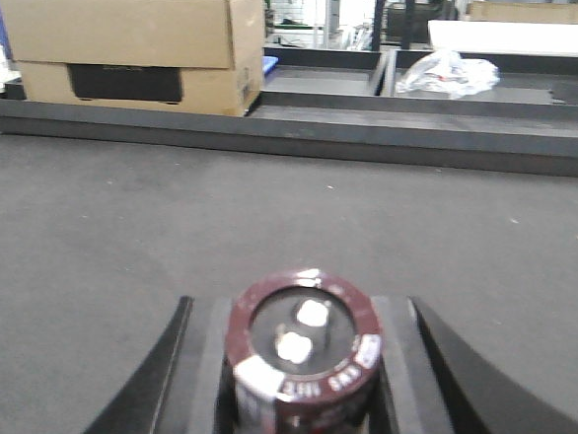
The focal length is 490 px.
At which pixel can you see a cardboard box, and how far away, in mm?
(133, 40), 937 mm

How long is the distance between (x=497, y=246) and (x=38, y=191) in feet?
2.49

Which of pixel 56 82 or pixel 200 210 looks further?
pixel 56 82

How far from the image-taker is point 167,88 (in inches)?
38.80

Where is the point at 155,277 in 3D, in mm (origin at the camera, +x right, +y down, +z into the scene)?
(-179, 81, 663)

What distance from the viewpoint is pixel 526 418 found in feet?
0.24

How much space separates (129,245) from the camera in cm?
72.5

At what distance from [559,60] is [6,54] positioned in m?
1.78

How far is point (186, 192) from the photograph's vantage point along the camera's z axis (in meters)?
0.85

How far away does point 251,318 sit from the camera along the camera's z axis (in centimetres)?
9.8

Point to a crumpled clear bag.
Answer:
[450,73]

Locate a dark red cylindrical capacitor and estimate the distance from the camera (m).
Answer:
(302, 347), 0.094 m

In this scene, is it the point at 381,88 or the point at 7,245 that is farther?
the point at 381,88

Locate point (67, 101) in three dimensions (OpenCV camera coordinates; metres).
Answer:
(-0.469, -0.247, 1.043)

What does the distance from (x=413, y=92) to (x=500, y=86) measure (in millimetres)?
319

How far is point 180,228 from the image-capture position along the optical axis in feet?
2.49

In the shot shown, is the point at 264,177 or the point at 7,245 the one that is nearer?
the point at 7,245

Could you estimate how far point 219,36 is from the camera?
90.6 centimetres

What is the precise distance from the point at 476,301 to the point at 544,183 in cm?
36.5

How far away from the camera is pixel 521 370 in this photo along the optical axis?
1.735ft
